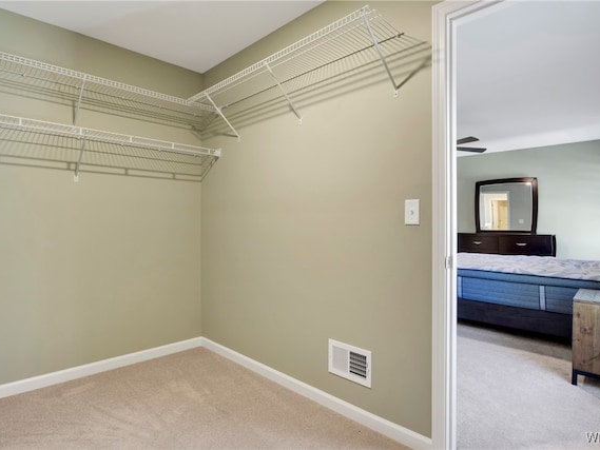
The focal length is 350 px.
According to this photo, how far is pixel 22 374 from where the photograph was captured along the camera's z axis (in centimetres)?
234

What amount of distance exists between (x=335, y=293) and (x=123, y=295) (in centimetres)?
173

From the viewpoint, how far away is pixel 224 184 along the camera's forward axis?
294cm

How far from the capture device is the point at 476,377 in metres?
2.56

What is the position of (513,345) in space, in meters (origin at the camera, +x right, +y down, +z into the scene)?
(2.02, 1.14, 3.24)

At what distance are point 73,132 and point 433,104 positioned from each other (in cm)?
238

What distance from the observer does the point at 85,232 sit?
8.45 feet

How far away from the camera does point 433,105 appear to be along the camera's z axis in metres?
1.62

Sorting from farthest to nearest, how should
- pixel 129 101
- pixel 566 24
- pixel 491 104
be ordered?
pixel 491 104 → pixel 129 101 → pixel 566 24

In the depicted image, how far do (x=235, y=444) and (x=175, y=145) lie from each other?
2.27 metres

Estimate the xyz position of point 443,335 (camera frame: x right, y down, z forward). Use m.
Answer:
(0.66, 0.51, 1.59)

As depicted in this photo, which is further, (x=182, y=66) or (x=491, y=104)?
(x=491, y=104)

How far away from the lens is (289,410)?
81.4 inches

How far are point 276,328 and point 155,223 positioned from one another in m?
1.35

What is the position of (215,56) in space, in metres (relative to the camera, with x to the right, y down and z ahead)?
(-0.68, -1.36, 2.84)

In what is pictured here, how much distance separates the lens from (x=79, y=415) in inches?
80.5

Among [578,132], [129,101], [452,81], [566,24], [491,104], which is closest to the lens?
[452,81]

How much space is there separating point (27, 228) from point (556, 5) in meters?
3.52

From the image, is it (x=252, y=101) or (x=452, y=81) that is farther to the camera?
(x=252, y=101)

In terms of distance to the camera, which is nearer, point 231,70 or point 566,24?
point 566,24

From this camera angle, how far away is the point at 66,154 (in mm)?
2500

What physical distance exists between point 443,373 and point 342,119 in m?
1.44

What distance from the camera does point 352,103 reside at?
1.98m
